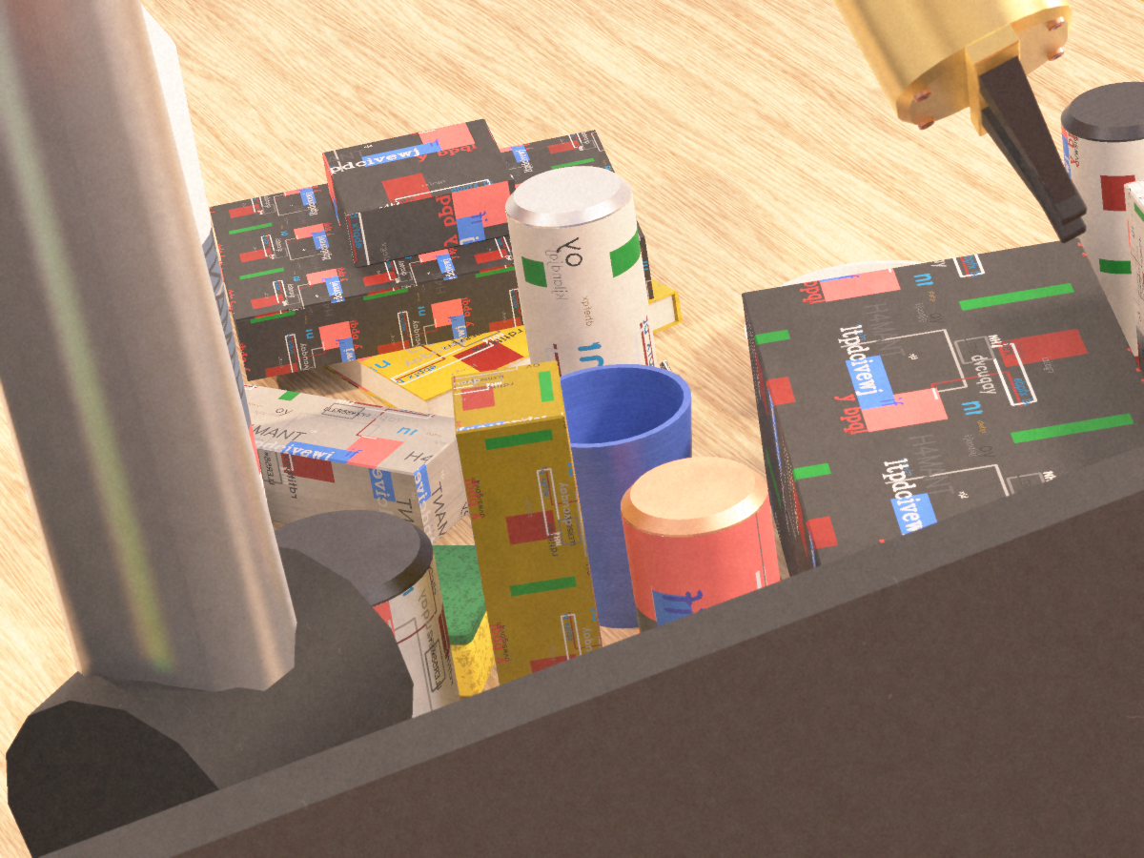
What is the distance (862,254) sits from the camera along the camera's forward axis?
1.923m

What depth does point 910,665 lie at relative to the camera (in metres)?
1.045

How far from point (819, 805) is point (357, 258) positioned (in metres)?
0.856

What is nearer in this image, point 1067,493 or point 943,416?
point 1067,493

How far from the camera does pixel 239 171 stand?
6.919 ft

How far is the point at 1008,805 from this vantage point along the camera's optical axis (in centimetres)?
107.7

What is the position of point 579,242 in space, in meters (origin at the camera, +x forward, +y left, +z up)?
(1.692, -0.003, 0.077)

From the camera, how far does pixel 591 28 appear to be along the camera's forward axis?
2.211 meters

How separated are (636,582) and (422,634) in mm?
85

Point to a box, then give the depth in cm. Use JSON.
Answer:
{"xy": [419, 193], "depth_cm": 186.9}

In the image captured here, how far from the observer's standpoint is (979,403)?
5.143 feet

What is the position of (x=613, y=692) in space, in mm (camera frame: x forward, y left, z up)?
(1007, -10, -64)

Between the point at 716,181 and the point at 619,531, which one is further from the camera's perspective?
the point at 716,181

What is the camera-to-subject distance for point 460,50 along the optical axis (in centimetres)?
221.0

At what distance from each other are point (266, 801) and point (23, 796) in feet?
1.304

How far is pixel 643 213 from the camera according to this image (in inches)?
78.59

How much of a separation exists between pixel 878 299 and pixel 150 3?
79.2 centimetres

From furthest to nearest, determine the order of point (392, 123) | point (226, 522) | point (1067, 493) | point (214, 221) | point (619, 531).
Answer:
1. point (392, 123)
2. point (214, 221)
3. point (619, 531)
4. point (226, 522)
5. point (1067, 493)
